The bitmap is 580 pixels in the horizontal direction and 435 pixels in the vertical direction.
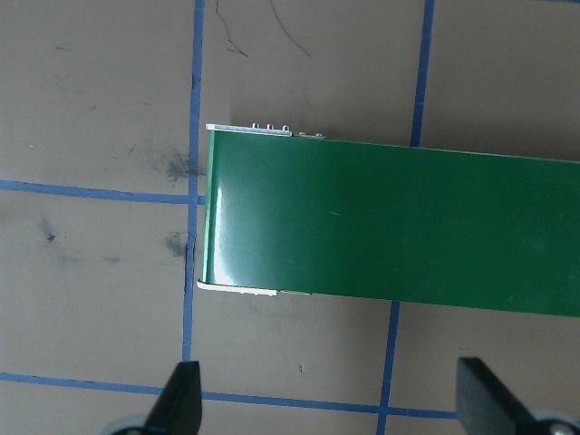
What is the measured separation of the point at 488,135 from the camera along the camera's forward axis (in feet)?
1.494

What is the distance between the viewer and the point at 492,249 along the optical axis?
40.2 cm

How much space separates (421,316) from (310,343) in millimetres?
134

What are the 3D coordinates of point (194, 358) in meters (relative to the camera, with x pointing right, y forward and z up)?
(-0.121, 0.503, -0.172)

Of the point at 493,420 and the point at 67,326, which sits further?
the point at 67,326

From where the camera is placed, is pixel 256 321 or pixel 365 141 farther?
pixel 256 321

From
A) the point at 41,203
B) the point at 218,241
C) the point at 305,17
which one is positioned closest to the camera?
the point at 218,241

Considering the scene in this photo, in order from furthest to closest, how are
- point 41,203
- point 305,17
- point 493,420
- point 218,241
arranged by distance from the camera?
point 41,203 → point 305,17 → point 218,241 → point 493,420

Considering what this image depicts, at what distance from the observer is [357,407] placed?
506 mm

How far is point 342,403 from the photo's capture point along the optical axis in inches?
19.91

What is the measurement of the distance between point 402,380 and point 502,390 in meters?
0.411

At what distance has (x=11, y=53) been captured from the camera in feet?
1.501

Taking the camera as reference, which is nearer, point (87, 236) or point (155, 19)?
point (155, 19)

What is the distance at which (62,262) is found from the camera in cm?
49.0

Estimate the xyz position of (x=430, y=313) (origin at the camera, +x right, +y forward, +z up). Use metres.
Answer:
(0.157, 0.486, -0.114)

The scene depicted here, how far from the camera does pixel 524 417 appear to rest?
109mm

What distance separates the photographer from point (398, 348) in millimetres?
493

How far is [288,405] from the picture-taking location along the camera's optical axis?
1.667 feet

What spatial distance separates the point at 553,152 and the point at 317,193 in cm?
27.1

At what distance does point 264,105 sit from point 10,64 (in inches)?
11.20

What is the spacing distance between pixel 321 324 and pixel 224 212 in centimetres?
18.7

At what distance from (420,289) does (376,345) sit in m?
0.122

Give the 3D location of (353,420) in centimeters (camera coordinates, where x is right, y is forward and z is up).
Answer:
(7.1, 50.8, -24.9)
